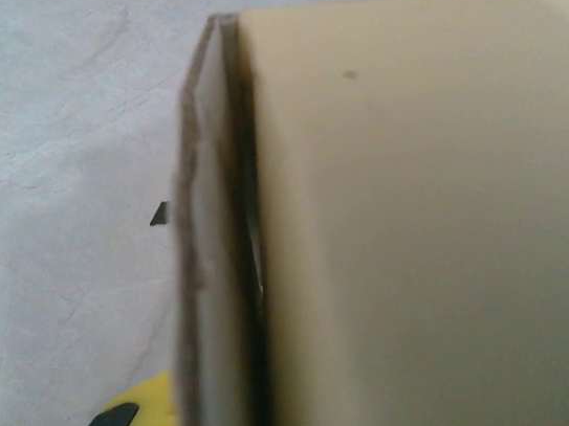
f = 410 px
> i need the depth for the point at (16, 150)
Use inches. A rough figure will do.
Roughly 9 in from the viewpoint.
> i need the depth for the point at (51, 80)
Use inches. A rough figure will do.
Roughly 10 in from the viewpoint.
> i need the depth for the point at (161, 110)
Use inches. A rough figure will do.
Roughly 9 in from the viewpoint.
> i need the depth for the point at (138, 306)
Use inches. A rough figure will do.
Roughly 7 in from the viewpoint.
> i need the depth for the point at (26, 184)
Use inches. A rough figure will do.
Roughly 8 in from the viewpoint.
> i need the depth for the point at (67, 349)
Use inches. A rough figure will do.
Roughly 7 in from the viewpoint.
